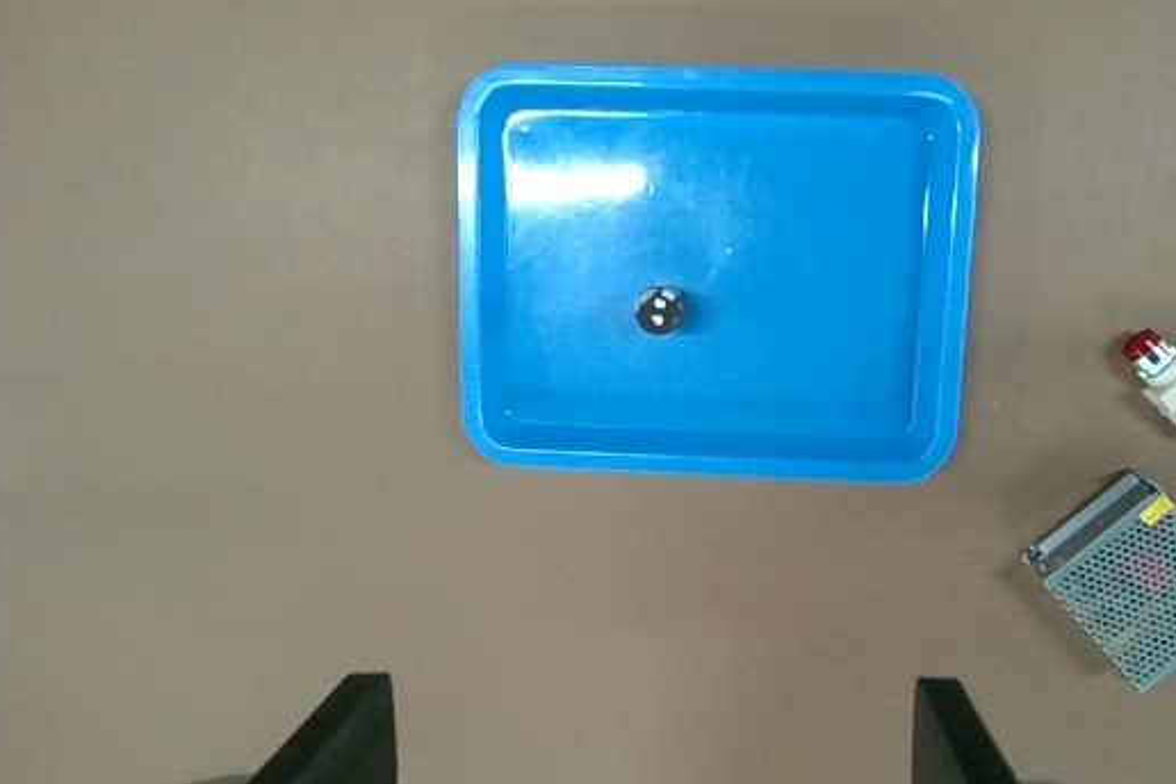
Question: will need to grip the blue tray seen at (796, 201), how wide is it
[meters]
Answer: 0.333 m

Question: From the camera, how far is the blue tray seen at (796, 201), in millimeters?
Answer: 595 mm

